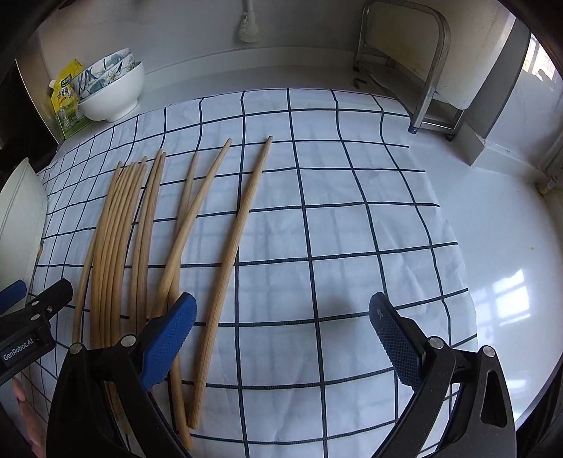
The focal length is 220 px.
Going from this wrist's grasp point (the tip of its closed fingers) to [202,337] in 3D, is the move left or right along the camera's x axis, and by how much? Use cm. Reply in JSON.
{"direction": "left", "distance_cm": 5.0}

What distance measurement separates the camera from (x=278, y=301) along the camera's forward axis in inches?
4.95

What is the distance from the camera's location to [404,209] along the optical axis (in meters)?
0.151

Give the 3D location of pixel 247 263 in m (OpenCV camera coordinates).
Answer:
(-0.023, 0.015, 0.136)

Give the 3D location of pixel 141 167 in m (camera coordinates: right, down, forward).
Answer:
(-0.143, -0.073, 0.177)

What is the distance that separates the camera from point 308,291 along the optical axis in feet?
0.418

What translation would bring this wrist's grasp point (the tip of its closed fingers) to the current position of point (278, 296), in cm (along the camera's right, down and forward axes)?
(-0.4, -0.3, -0.2)

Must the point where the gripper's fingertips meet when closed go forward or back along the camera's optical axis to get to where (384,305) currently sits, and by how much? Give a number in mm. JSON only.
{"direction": "back", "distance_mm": 37}

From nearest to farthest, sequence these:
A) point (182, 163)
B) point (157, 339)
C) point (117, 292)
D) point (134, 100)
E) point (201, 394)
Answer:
point (157, 339) < point (201, 394) < point (117, 292) < point (182, 163) < point (134, 100)

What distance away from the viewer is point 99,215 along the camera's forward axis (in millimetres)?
157

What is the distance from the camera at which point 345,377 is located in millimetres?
103

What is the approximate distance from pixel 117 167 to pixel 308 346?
0.244 m

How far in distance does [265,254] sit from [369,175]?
110 millimetres

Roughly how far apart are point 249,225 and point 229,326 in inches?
2.69

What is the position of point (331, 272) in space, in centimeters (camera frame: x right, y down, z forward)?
(3.0, 2.0, 13.2)

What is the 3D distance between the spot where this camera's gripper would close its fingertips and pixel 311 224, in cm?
5.4

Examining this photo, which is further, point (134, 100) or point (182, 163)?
point (134, 100)

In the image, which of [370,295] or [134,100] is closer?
[370,295]

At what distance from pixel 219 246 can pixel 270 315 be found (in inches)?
2.23

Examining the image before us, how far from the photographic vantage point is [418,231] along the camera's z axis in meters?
0.142

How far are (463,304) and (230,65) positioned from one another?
1.522ft

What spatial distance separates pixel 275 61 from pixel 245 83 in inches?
3.72

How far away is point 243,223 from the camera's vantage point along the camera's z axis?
14.5cm

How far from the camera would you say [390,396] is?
0.311 feet

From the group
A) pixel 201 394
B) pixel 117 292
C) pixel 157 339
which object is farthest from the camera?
pixel 117 292

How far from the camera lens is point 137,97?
24.4 centimetres

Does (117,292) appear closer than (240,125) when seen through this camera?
Yes
